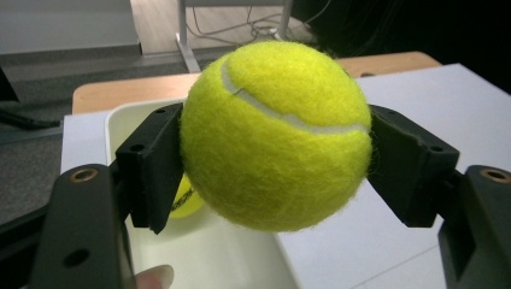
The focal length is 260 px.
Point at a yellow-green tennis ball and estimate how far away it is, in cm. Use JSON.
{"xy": [275, 117], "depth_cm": 7.5}
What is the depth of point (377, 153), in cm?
9.6
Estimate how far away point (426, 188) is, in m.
0.08
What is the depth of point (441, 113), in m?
0.47
